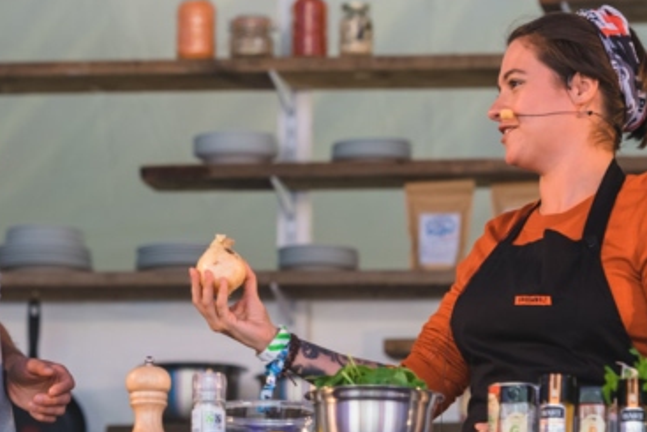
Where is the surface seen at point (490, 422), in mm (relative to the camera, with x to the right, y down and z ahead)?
(175, 215, 3908)

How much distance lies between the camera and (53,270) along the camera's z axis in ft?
30.9

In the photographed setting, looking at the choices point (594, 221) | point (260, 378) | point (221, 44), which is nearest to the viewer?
point (594, 221)

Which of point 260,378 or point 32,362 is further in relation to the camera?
point 260,378

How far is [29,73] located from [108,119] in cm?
208

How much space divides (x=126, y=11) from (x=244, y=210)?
0.77 m

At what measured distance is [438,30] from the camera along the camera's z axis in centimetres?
1167

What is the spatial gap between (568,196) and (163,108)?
21.9 ft

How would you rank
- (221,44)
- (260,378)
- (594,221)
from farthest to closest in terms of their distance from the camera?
(221,44) → (260,378) → (594,221)

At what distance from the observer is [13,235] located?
9.56 m

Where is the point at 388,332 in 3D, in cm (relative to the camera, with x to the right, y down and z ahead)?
(17, 30, 956)

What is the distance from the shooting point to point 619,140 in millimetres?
5194

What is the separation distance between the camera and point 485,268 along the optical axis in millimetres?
5169

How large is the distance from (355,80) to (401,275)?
2.51ft

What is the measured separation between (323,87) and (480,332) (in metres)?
4.89

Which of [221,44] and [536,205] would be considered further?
[221,44]

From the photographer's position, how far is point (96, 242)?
11630 mm

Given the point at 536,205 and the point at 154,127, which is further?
the point at 154,127

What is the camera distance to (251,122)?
11.8m

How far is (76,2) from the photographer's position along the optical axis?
11.8 metres

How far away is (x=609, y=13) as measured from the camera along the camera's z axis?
5.27m

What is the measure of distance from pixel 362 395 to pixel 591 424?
0.82 ft

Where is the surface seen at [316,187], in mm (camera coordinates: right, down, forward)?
(-18, -74, 9776)
